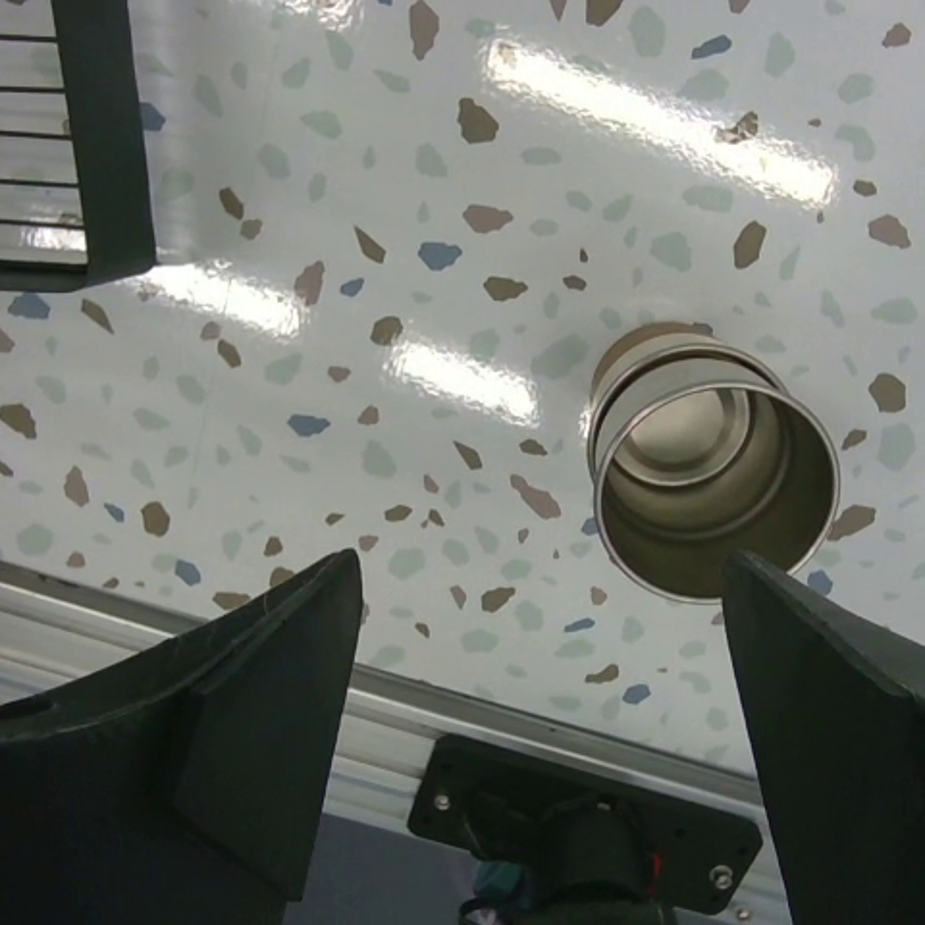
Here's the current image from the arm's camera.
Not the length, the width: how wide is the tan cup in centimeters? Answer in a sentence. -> The real-world width of the tan cup is close to 7.8 centimetres.
